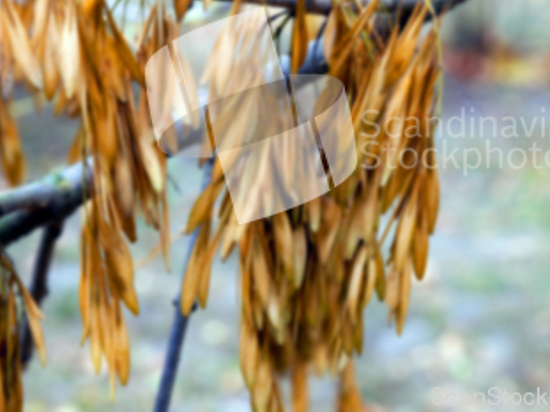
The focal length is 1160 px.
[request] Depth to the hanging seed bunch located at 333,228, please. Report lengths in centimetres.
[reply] Around 40.5 centimetres.
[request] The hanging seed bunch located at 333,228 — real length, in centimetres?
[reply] Around 15.3 centimetres.
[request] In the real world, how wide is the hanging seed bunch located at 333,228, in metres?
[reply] Around 0.082 metres.
